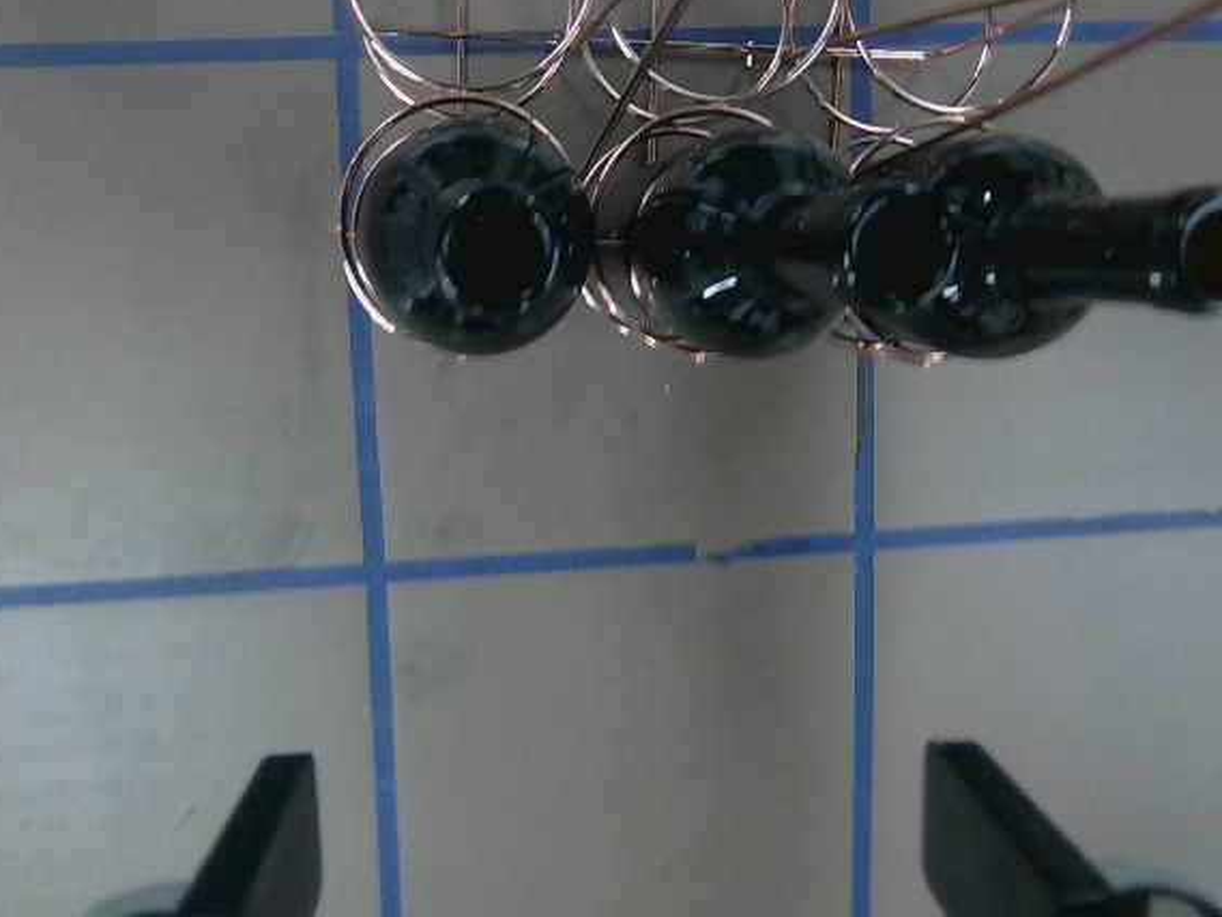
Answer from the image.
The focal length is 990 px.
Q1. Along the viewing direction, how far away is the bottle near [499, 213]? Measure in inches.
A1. 10.6 in

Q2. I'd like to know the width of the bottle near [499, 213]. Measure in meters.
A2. 0.072 m

